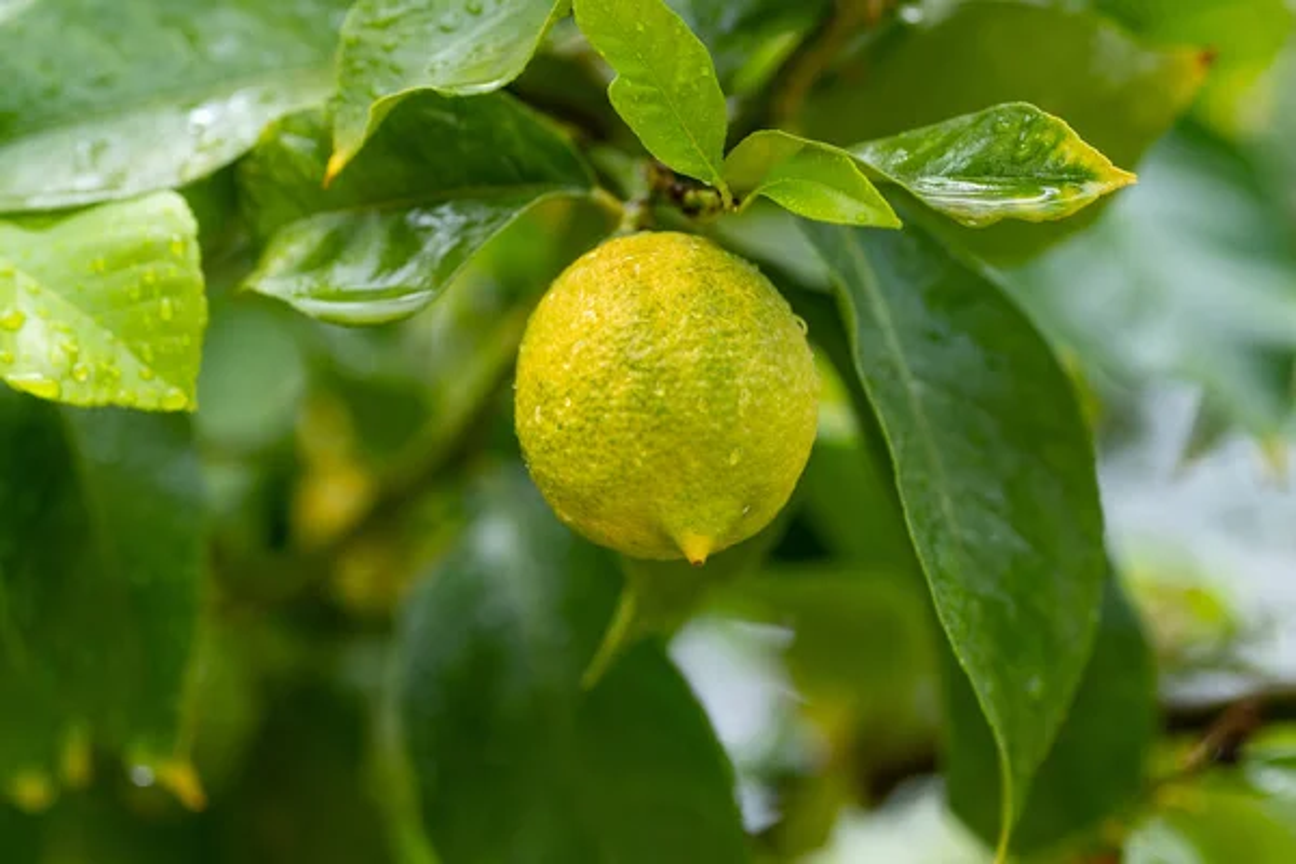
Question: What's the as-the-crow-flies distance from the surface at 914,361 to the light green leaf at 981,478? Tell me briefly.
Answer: Somewhere around 1.2 in.

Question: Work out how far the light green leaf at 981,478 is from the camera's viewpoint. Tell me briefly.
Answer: I'd say 19.7 in.

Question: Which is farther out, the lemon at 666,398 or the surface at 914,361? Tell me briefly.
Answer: It would be the surface at 914,361.

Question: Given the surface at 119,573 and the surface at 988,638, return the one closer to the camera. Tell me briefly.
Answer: Pretty sure it's the surface at 988,638.

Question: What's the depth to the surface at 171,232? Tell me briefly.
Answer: Close to 18.7 in.

